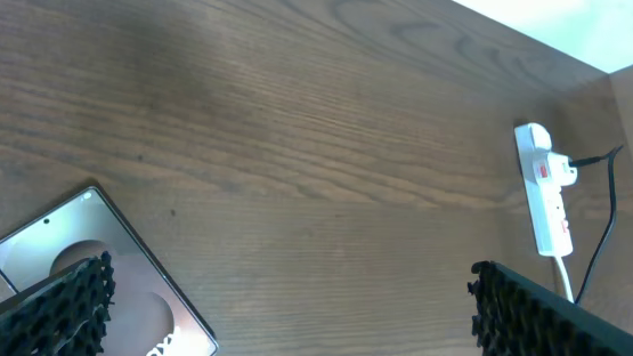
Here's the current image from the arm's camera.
Is the gripper more to the left than the phone @ [155, 326] is? Answer in JSON.
Answer: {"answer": false}
What's the approach-axis offset to the phone @ [155, 326] from the fingertips in centimetres? Answer in JSON.
Answer: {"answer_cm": 12.1}
